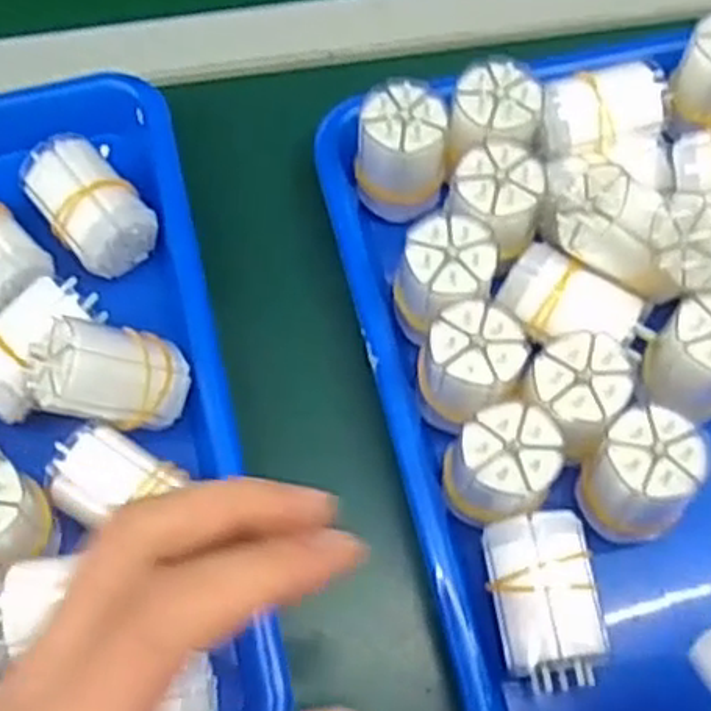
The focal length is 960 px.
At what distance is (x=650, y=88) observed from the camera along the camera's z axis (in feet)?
1.512

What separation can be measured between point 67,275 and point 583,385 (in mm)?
230

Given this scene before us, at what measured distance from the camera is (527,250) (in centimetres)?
42.0

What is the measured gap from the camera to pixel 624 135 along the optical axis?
458 millimetres

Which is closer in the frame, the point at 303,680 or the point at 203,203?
the point at 303,680

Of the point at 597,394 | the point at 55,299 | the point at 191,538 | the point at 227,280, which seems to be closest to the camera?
the point at 191,538

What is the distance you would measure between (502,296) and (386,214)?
0.298ft

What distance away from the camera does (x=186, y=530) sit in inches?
9.05

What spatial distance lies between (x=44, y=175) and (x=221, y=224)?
0.307 ft

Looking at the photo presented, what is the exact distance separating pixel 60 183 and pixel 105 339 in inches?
3.76

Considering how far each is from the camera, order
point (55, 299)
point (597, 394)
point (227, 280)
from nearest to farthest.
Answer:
point (597, 394) < point (55, 299) < point (227, 280)

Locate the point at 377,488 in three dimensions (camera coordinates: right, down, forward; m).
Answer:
(0.010, 0.059, 0.430)

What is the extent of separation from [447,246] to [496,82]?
0.278ft

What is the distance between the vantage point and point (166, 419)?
40.6cm

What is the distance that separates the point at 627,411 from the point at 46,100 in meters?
0.310

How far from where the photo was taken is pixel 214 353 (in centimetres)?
41.4

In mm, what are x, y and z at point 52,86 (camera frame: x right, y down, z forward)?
(-149, -132, 472)

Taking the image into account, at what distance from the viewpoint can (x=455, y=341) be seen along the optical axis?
0.380 meters

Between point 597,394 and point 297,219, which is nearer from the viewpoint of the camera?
point 597,394

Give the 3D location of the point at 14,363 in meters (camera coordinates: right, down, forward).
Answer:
(-0.141, 0.003, 0.392)

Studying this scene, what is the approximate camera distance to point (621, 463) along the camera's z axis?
361mm

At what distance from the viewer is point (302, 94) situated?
1.705ft

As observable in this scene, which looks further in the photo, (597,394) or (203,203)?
(203,203)
